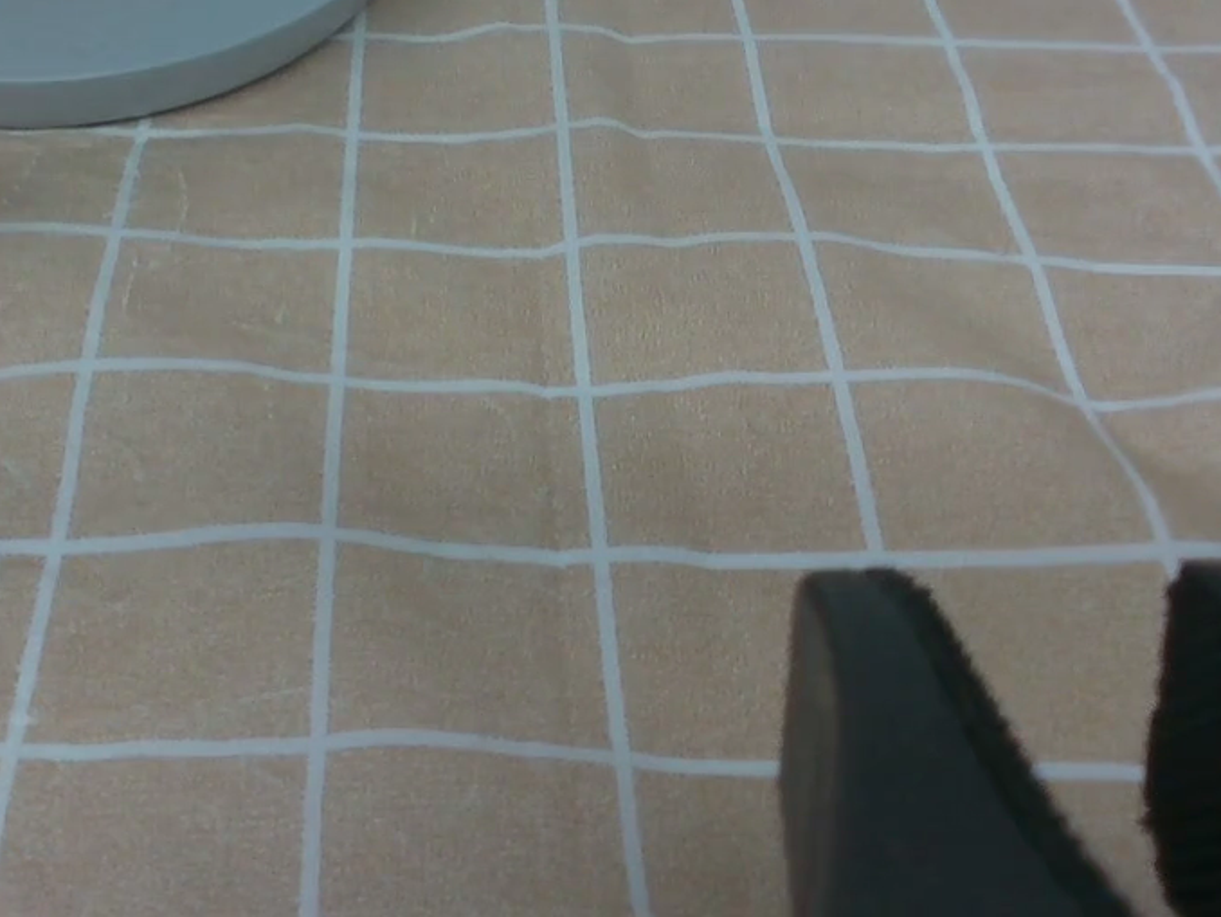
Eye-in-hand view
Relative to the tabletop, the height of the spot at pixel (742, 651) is 0.0 centimeters.
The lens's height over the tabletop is 22.8 centimeters.
